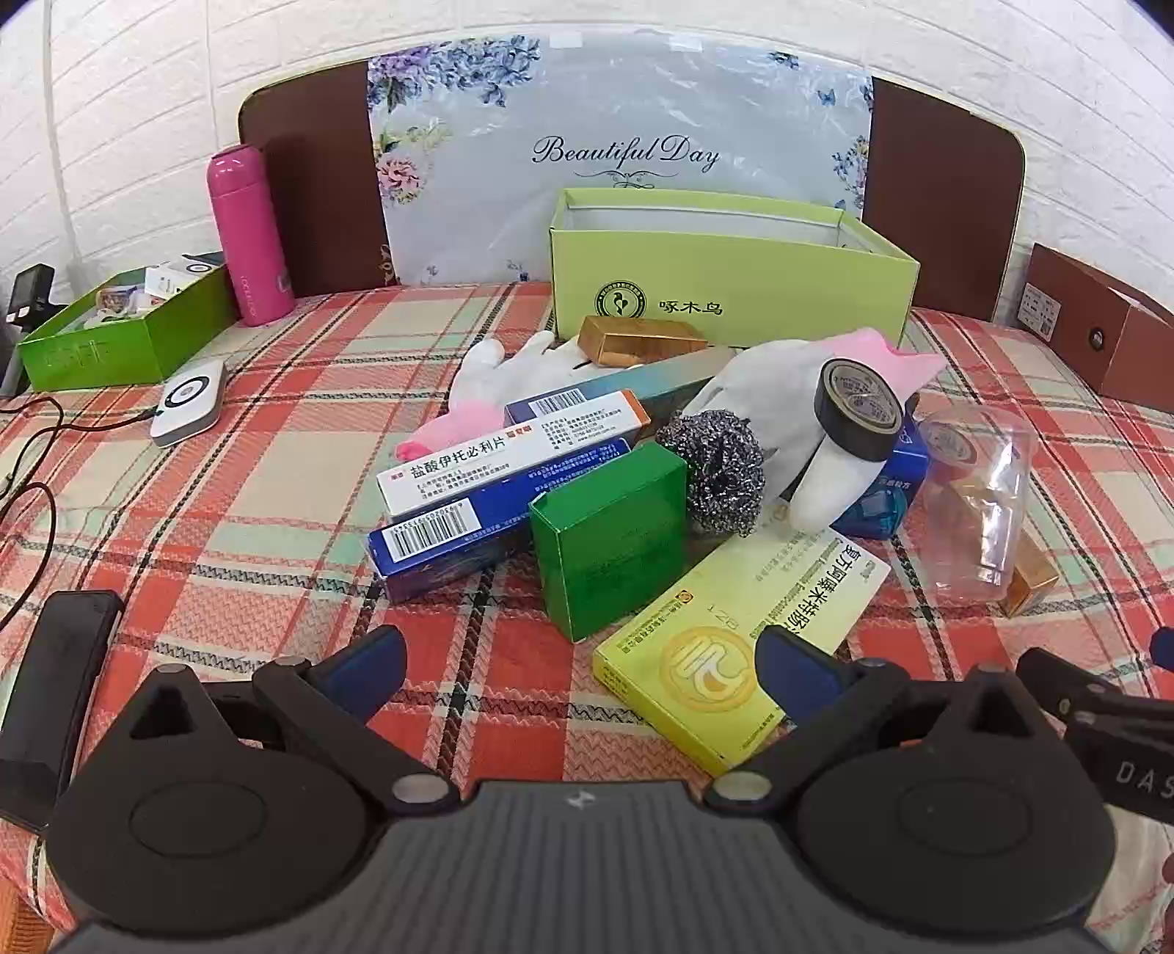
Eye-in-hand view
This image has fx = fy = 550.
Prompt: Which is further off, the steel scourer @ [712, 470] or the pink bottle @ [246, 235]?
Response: pink bottle

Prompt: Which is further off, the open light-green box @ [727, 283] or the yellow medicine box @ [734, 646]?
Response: open light-green box

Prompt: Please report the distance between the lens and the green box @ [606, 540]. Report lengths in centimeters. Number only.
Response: 19.4

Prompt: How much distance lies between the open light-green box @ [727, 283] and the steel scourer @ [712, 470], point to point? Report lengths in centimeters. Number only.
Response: 21.0

